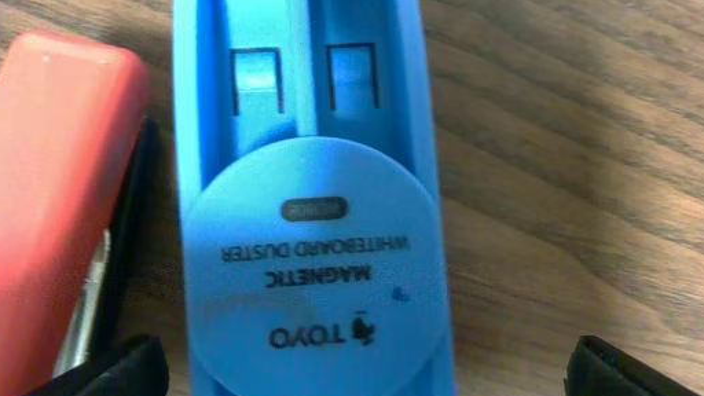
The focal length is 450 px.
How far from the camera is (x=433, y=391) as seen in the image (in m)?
0.087

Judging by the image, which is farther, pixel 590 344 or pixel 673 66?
pixel 673 66

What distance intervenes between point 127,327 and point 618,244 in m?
0.129

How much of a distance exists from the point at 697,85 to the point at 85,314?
16.9 centimetres

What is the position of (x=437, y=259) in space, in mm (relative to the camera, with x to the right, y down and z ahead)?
(17, 12, 87)

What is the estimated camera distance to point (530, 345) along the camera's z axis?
0.379ft

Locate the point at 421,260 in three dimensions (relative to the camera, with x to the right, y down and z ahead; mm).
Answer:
(13, 12, 86)

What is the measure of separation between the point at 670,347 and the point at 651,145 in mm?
56

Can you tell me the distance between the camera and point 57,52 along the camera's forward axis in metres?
0.084

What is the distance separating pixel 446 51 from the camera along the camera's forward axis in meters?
0.121

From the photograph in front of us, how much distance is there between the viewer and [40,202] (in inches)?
3.09

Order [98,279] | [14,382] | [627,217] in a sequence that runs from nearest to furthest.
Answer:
[14,382] → [98,279] → [627,217]

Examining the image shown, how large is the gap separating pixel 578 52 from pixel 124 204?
0.125 meters

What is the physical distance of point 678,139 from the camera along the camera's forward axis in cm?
12.3

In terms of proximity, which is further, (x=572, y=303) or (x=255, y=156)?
(x=572, y=303)

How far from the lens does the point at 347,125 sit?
0.329ft

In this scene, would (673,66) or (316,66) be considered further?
(673,66)

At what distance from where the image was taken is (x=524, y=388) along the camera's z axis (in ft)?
0.376

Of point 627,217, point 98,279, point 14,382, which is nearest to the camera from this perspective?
point 14,382

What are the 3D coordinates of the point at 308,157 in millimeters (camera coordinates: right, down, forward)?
(-8, -8, 87)

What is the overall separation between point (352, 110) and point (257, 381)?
5.9cm

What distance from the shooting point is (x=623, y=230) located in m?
0.120
